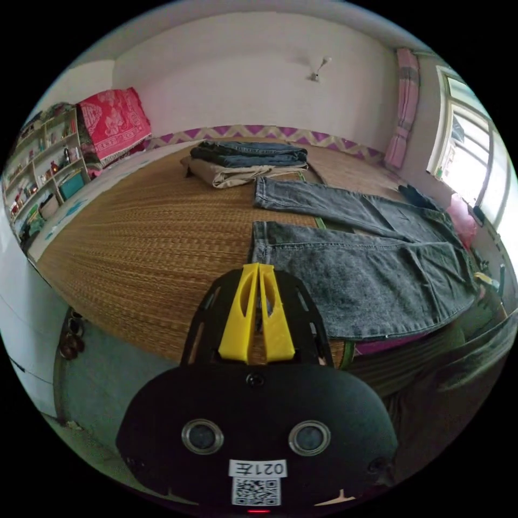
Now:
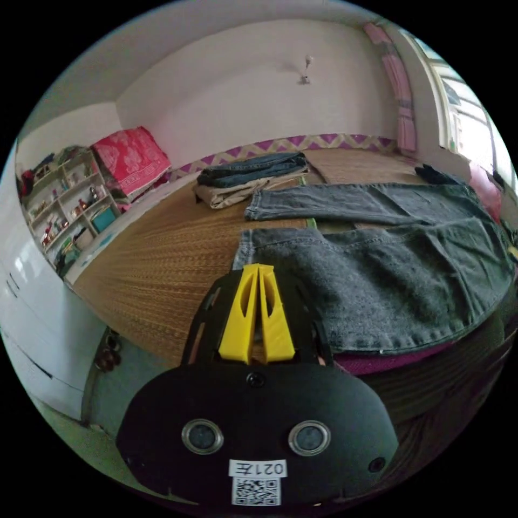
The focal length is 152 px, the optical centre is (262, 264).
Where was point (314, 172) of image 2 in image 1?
[310, 170]
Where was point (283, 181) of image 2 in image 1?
[283, 172]
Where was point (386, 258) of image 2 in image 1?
[380, 263]
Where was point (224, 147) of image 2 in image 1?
[212, 123]
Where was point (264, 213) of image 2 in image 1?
[274, 204]
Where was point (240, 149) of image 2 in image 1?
[229, 128]
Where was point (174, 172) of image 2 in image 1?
[152, 141]
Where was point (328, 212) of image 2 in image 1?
[332, 214]
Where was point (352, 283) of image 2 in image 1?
[360, 282]
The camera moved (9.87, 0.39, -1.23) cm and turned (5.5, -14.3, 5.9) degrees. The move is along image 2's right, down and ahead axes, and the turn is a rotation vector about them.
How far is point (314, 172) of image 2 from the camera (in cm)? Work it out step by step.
Same point in image 1: (310, 170)
Lens distortion: too large to triangulate
Depth by eye: about 66.6 cm
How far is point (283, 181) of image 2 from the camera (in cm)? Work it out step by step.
Same point in image 1: (283, 172)
Lens distortion: too large to triangulate
Depth by eye: about 53.7 cm
